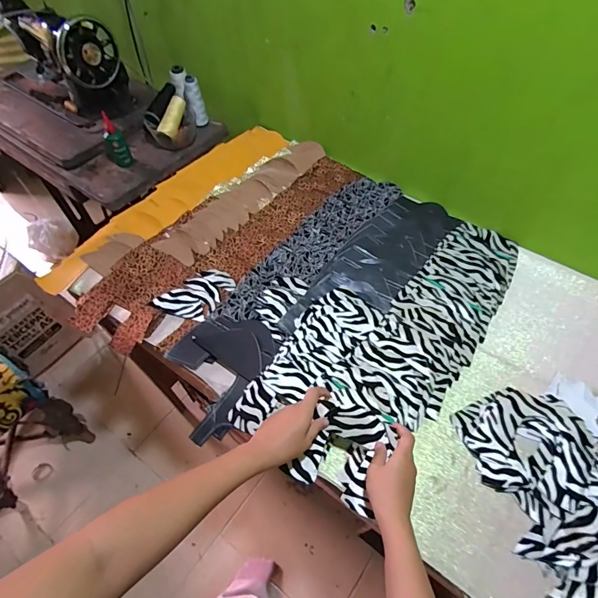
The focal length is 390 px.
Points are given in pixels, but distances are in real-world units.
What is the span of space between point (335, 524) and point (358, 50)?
1.24 m

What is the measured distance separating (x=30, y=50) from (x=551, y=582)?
1649mm

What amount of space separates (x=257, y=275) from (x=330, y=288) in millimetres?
146

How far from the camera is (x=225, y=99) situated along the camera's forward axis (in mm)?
1105

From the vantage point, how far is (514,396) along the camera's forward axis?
1.915 feet

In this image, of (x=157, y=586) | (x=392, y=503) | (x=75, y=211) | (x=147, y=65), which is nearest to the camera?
(x=392, y=503)

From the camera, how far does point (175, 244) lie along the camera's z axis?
2.634 feet

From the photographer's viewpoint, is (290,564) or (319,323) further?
(290,564)

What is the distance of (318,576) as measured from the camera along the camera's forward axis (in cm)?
109.1

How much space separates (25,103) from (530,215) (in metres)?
1.27

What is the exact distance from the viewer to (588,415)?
55.7cm

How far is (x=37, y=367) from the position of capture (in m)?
1.44

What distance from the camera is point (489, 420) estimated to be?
1.865 ft

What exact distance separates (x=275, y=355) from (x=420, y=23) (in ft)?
2.02

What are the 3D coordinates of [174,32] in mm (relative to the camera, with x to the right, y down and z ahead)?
(-318, -683, 1051)

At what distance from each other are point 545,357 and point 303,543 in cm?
92.2

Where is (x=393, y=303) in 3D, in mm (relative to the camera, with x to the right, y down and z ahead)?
(173, 10, 690)

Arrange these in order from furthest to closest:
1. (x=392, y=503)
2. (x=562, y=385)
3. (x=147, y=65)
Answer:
(x=147, y=65), (x=562, y=385), (x=392, y=503)

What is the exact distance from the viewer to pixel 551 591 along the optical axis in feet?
1.48

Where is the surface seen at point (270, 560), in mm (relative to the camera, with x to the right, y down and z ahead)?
(-82, 776, 1099)

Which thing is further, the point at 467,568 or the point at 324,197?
the point at 324,197

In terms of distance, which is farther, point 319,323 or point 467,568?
point 319,323

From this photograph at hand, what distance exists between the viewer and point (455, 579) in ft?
1.54
